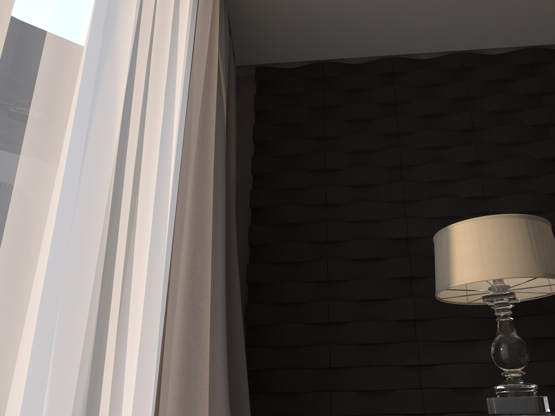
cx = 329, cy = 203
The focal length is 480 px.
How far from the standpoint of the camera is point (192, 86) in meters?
1.61

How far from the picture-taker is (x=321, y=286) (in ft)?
7.61

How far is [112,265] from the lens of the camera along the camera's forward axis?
3.01ft

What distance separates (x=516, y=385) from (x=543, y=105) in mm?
1645

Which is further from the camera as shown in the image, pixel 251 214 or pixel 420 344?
pixel 251 214

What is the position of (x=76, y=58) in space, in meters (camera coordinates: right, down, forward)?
(-0.35, -0.20, 0.66)

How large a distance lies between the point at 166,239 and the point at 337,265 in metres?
1.11

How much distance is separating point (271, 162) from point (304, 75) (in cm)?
59

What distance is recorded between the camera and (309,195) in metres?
2.48

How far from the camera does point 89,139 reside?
0.79 m

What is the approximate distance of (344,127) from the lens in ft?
8.62

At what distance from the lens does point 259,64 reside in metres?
2.92

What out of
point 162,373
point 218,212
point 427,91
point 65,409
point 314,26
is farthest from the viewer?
point 427,91

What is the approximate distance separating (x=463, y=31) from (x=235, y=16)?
1.22 m

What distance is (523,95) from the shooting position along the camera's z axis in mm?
2622

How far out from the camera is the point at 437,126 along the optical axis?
2.60 meters

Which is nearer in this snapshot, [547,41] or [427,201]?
[427,201]

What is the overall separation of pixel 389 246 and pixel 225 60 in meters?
1.15

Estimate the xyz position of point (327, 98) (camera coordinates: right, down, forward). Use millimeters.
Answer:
(-12, -592, 2686)

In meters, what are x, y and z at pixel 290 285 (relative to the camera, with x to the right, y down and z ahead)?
(-0.19, 0.40, 2.29)

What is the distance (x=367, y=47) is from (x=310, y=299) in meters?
1.44

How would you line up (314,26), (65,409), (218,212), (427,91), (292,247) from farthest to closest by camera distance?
(427,91) → (314,26) → (292,247) → (218,212) → (65,409)
